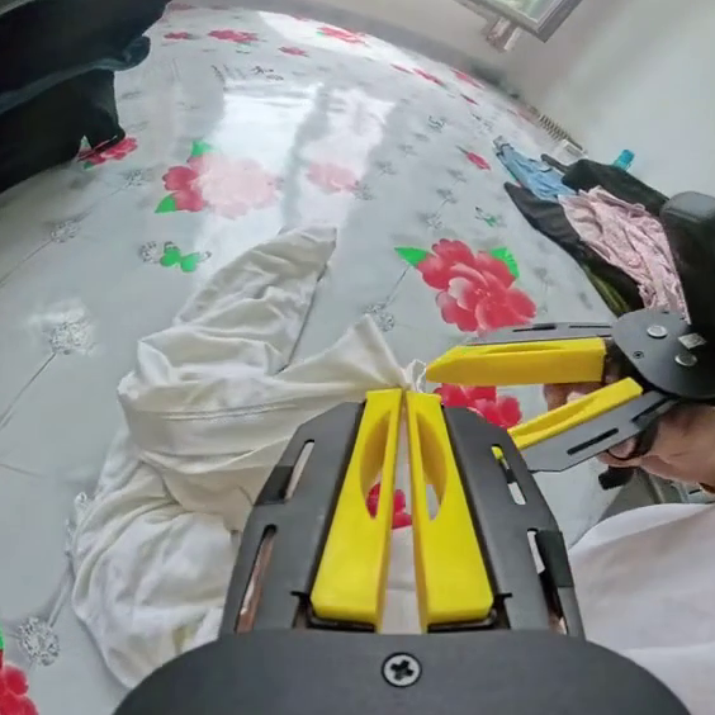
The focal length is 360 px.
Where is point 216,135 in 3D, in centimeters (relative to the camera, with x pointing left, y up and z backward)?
(22.0, 33.4, -46.7)

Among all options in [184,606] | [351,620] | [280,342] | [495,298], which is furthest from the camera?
[495,298]

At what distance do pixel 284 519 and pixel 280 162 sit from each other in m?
0.521

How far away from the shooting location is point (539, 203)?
0.757 meters

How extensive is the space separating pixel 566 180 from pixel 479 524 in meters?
1.193

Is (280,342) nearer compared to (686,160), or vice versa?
(280,342)

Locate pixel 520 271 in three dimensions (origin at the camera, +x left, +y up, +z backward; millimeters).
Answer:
(-274, 152, -561)

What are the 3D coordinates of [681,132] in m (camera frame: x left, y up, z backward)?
(-1.567, 1.223, -1.115)

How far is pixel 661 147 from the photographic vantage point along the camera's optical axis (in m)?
1.243

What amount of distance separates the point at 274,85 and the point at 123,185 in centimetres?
46.0

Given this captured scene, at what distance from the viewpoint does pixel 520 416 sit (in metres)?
0.388

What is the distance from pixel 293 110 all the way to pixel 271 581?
733mm

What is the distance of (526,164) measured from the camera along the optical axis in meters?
0.923

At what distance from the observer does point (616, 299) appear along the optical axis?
668 mm

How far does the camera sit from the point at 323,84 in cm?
71.2

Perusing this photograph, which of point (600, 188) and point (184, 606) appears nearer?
point (184, 606)

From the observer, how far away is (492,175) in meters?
0.765

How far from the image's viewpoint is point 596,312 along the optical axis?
2.042ft

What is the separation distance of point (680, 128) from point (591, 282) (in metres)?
1.549

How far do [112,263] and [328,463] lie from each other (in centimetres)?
34.1

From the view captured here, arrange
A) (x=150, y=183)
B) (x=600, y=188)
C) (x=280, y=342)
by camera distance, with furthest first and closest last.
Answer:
(x=600, y=188), (x=150, y=183), (x=280, y=342)

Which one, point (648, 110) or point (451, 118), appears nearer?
point (451, 118)

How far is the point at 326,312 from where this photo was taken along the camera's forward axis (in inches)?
14.32
